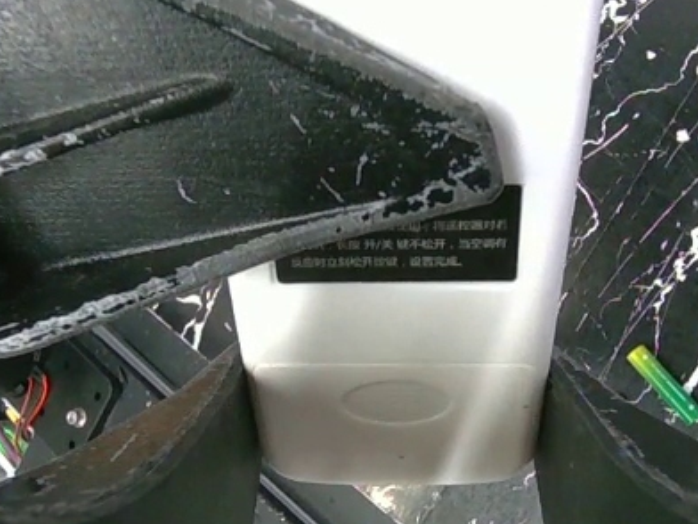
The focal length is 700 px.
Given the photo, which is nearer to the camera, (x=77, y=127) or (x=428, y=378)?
(x=77, y=127)

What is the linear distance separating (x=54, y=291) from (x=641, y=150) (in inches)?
12.76

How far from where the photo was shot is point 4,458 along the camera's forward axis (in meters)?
0.55

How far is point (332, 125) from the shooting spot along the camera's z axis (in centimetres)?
8.3

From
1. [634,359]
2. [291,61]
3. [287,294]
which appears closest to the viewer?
[291,61]

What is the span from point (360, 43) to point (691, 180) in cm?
30.6

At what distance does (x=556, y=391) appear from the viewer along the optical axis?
11.5cm

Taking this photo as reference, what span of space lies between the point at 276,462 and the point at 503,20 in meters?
0.09

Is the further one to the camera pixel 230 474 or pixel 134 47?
pixel 230 474

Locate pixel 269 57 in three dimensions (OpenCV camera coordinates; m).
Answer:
(-0.009, -0.023, 0.079)

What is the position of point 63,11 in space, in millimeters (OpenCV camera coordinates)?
(-30, -27, 77)

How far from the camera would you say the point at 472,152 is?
0.276 feet

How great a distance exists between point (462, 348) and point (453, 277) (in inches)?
0.55

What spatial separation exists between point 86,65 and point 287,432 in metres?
0.07

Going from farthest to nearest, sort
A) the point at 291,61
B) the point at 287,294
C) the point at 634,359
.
1. the point at 634,359
2. the point at 287,294
3. the point at 291,61

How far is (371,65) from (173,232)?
0.04 metres

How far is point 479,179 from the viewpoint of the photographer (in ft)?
0.28

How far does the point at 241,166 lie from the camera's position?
88mm

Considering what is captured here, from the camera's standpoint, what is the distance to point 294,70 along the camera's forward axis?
0.08m

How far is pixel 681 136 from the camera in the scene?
0.34 m

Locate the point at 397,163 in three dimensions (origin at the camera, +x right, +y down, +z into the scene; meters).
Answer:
(0.006, -0.012, 0.085)

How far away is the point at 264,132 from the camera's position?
0.278 ft

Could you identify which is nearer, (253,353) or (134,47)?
(134,47)
